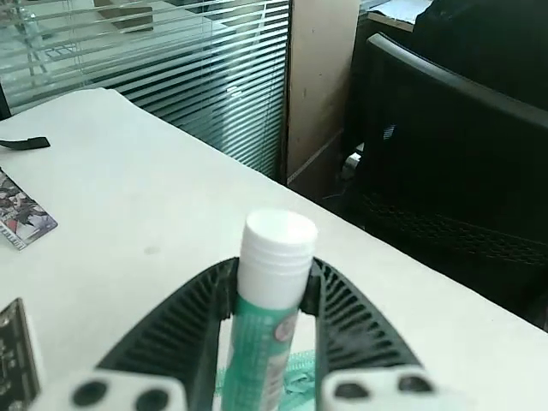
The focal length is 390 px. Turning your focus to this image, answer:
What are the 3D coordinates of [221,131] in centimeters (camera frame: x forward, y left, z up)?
(106.7, 16.8, 20.6)

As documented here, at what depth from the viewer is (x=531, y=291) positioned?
65.5 cm

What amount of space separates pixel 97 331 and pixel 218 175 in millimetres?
272

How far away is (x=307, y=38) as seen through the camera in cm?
105.6

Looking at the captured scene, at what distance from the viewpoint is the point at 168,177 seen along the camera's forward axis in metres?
0.55

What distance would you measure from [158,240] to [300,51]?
2.552 ft

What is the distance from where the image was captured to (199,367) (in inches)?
3.32

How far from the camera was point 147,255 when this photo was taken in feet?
1.47

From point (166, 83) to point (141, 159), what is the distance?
1.170 feet

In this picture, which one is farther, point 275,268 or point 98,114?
point 98,114

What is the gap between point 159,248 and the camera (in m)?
0.46

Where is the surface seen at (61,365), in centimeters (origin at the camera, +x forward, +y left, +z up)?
(34.4, 19.7, -14.2)

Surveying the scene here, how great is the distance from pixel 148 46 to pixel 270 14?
0.37m

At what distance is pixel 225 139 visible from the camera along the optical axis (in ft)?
3.59

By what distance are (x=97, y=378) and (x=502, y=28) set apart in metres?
0.67

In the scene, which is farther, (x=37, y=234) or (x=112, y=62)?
(x=112, y=62)

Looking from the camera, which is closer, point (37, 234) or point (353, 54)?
point (37, 234)

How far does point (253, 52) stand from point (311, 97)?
253 millimetres

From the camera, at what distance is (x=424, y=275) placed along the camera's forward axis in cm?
48.1

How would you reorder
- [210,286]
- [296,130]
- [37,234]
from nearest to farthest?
[210,286], [37,234], [296,130]

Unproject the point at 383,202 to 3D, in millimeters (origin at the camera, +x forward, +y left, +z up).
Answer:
(747, -196, 7)

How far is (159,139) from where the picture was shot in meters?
0.62

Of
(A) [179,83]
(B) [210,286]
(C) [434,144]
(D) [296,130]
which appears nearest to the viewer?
(B) [210,286]
